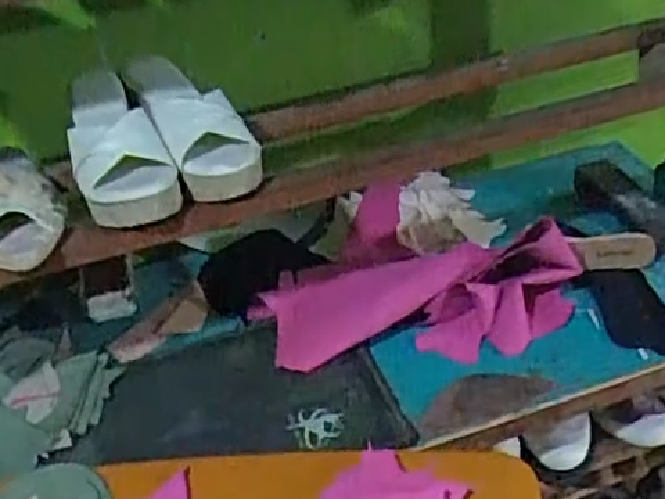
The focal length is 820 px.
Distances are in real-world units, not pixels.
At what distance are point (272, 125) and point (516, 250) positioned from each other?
324 mm

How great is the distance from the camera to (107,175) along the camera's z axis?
76.9cm

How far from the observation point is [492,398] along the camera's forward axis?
0.884 m

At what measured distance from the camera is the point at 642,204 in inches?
43.75

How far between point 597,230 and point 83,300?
27.44 inches

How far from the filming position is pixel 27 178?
2.625 ft

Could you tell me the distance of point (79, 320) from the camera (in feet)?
3.656

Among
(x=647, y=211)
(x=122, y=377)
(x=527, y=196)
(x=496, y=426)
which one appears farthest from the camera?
(x=527, y=196)

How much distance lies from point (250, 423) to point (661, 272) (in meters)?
0.550

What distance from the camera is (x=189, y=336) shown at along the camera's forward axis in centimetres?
105.4

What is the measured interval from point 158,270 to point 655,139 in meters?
0.746

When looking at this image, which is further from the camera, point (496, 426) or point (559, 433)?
point (559, 433)

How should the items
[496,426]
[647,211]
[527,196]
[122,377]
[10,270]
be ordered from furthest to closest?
[527,196] > [647,211] > [122,377] > [496,426] > [10,270]

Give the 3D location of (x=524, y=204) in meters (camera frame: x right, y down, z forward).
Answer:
(0.286, -0.067, 1.215)

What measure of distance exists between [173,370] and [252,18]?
0.429 m

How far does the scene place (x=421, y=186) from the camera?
1.152 m

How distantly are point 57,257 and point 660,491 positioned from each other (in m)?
1.207

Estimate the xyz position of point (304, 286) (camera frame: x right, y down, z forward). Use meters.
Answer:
(-0.037, 0.048, 1.070)

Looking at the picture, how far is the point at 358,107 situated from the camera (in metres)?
1.017

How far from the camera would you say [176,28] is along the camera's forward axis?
3.455 feet

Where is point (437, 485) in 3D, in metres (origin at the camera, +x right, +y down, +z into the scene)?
(0.082, 0.184, 0.636)

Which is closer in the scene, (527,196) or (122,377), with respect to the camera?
(122,377)
